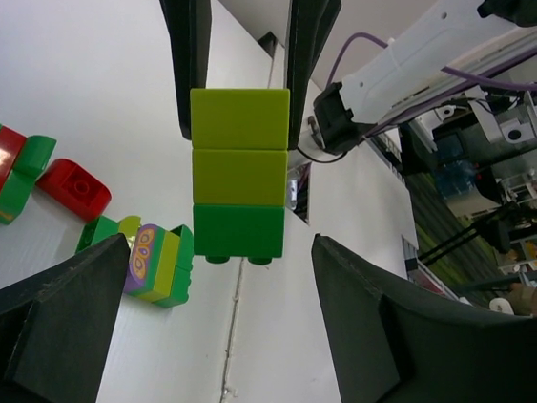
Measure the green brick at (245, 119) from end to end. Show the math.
Real size ~ 3.2 cm
Edges: (191, 119), (288, 119)
Size in the image = 288 - 191 = 97 px
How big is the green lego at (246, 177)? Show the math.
Real size ~ 3.1 cm
Edges: (193, 176), (285, 178)
Size in the image = sqrt((285 - 193)**2 + (178 - 176)**2) = 92 px
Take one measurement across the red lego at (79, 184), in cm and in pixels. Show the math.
Real size ~ 3.6 cm
Edges: (64, 205), (88, 172)
Size in the image = sqrt((88 - 64)**2 + (205 - 172)**2) = 41 px
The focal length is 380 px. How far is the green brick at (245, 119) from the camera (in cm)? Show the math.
Depth = focal length * real size / size in the image = 380 * 3.2 / 97 = 12.5 cm
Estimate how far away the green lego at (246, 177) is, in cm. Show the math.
Depth = focal length * real size / size in the image = 380 * 3.1 / 92 = 12.8 cm
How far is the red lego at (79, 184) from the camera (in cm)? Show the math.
Depth = focal length * real size / size in the image = 380 * 3.6 / 41 = 33.4 cm
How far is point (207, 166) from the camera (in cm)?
12.5
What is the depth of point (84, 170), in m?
0.338
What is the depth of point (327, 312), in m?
0.128
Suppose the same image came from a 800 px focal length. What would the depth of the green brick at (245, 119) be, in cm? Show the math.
Depth = focal length * real size / size in the image = 800 * 3.2 / 97 = 26.4 cm
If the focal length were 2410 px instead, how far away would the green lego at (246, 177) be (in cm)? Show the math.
Depth = focal length * real size / size in the image = 2410 * 3.1 / 92 = 81.2 cm
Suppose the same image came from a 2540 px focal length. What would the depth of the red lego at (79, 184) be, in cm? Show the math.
Depth = focal length * real size / size in the image = 2540 * 3.6 / 41 = 223.0 cm
